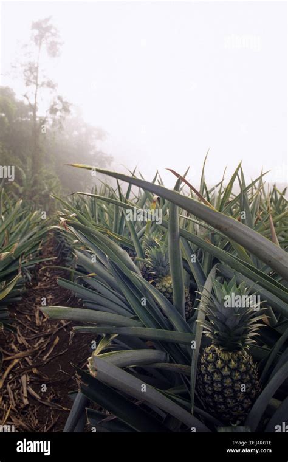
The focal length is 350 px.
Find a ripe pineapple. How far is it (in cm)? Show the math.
Position in the image: (228, 355)
Edge pixels: (228, 422), (231, 279)
Span in pixels = sqrt((231 - 228)^2 + (422 - 279)^2) = 143 px
True span: about 28.8 cm
Distance = focal length * true span / span in pixels = 350 * 28.8 / 143 = 70.5 cm
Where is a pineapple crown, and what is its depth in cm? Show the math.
Position in the image: (231, 315)
Edge pixels: (225, 281), (234, 350)
Span in pixels = sqrt((234 - 225)^2 + (350 - 281)^2) = 70 px
True span: about 14.1 cm
Distance = focal length * true span / span in pixels = 350 * 14.1 / 70 = 70.5 cm
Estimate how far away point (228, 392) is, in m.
0.69
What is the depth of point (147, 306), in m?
0.91
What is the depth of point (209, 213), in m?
0.55
